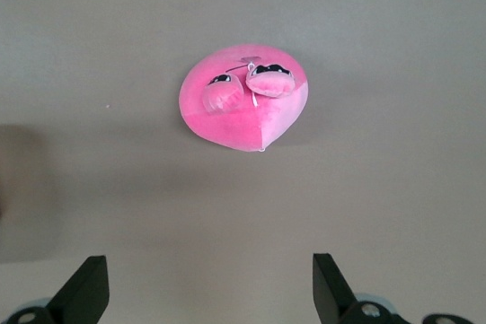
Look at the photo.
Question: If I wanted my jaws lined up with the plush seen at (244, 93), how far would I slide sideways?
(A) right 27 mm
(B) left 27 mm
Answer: (A) right 27 mm

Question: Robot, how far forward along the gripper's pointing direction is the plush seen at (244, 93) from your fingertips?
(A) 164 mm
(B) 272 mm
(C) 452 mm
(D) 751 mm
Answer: (B) 272 mm

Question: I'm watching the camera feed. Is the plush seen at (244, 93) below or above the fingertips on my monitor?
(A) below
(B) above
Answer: (B) above

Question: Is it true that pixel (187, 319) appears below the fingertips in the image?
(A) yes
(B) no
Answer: (A) yes

